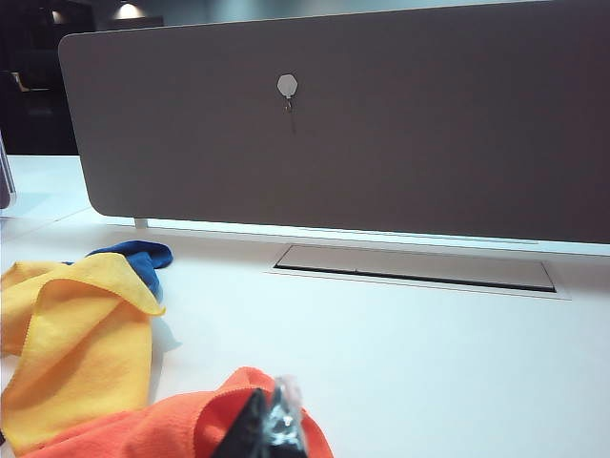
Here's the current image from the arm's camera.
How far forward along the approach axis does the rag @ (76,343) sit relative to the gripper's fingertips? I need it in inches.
About 7.6 inches.
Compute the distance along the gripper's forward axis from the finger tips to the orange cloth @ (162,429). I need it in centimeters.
About 9.4 centimeters.
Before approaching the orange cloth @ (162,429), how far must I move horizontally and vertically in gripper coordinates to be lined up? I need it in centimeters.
8.1 centimeters left, 15.6 centimeters down.
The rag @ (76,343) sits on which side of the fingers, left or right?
Left.
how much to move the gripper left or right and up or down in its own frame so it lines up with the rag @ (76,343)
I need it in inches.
7.5 inches left, 7.6 inches down.
